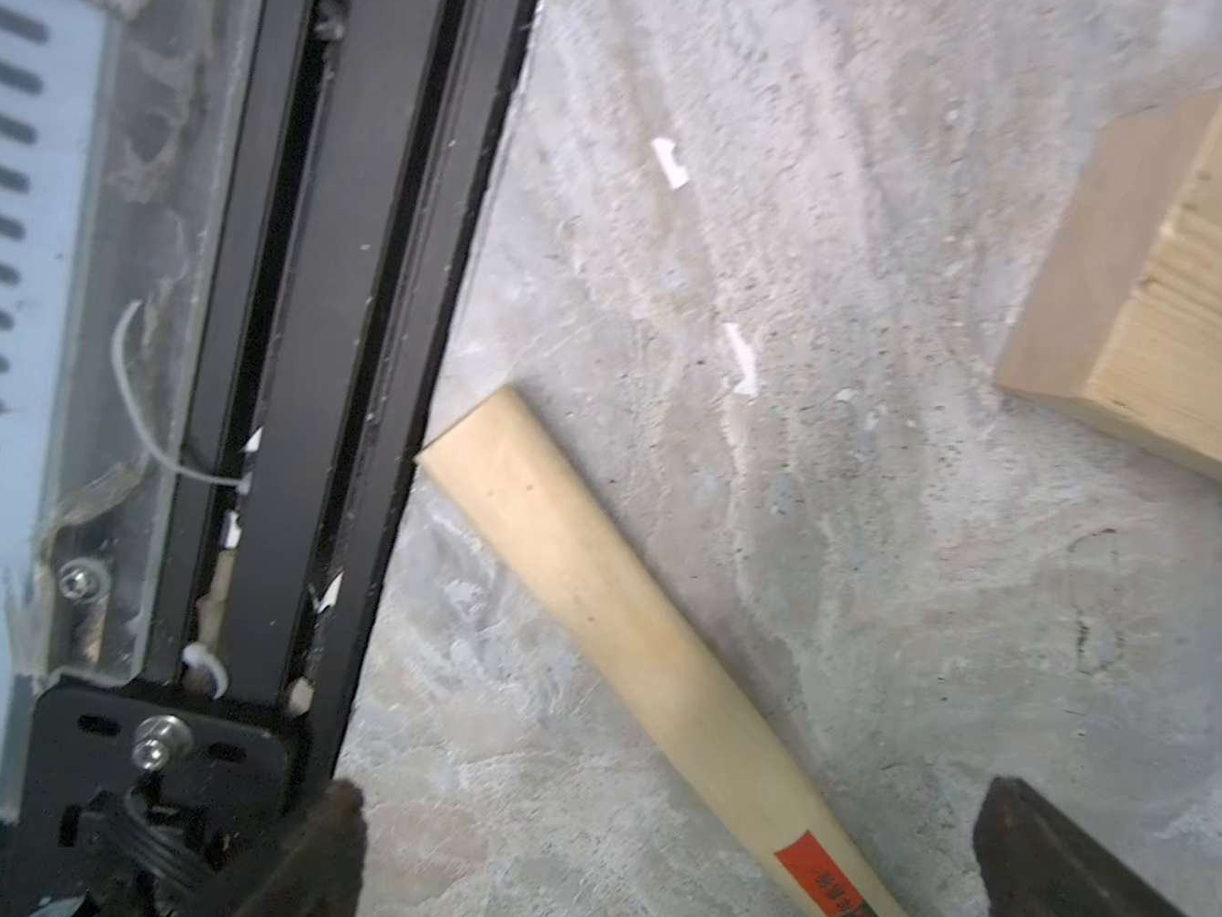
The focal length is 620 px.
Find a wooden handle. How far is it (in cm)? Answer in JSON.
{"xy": [494, 462], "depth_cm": 17.4}
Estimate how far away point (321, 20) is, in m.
0.16
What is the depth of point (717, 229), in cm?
18.3
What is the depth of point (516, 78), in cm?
16.9
